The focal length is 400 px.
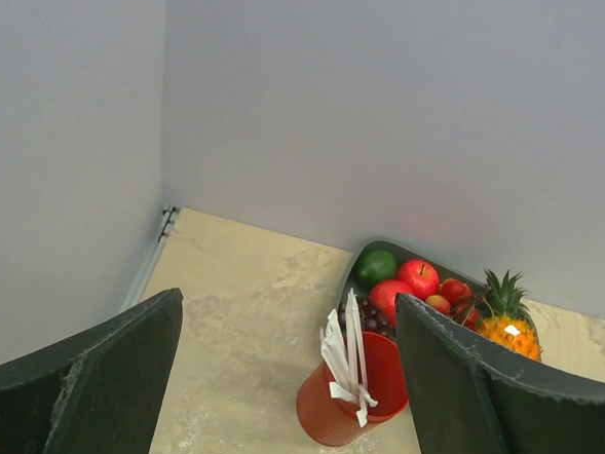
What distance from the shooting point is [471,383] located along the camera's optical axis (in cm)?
7.8

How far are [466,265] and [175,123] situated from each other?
1.911ft

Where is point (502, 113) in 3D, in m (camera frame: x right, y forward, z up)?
(0.271, 0.536, 0.153)

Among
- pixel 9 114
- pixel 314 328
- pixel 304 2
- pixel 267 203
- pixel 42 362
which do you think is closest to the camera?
pixel 42 362

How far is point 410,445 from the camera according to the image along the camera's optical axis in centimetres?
57.4

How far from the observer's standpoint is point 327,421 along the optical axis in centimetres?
49.3

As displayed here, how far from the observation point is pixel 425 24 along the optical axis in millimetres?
468

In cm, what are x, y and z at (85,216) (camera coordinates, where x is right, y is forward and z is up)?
(-23.4, 43.2, 1.1)

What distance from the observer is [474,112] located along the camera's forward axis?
54.0cm

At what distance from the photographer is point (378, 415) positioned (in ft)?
1.56

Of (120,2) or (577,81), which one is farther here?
(577,81)

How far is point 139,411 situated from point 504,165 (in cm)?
61.6

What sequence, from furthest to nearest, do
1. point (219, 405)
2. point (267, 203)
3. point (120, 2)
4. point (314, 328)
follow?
point (267, 203), point (314, 328), point (219, 405), point (120, 2)

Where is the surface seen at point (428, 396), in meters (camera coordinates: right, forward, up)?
(0.034, 0.106, -0.046)

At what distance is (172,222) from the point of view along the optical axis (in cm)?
72.0

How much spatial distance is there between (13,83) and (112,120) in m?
0.17

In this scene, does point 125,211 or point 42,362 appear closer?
point 42,362

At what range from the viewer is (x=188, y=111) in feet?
1.95

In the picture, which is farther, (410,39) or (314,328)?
(314,328)

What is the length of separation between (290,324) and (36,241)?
0.40 m

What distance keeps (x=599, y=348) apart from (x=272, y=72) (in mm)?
820

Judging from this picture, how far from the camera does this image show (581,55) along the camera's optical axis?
472 mm

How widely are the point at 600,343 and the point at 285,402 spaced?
67.0 cm
